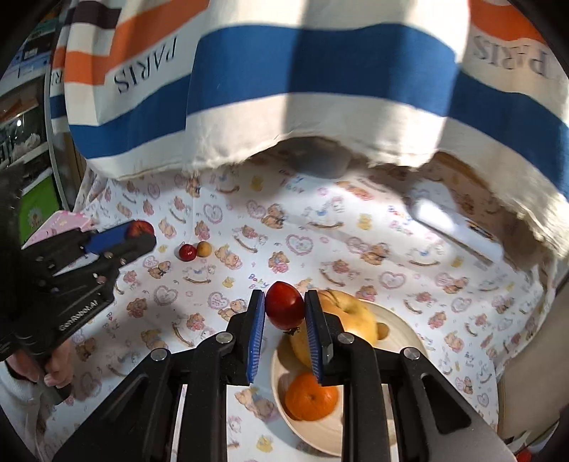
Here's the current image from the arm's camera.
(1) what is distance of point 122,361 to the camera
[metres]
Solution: ~0.169 m
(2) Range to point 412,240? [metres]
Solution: ~0.218 m
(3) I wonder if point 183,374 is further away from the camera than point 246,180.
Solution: no
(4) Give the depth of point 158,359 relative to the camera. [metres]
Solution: ~0.061 m
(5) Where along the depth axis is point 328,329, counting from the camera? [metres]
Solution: ~0.086 m
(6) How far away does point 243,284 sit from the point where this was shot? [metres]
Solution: ~0.294 m
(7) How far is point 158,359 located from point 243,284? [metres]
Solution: ~0.234 m
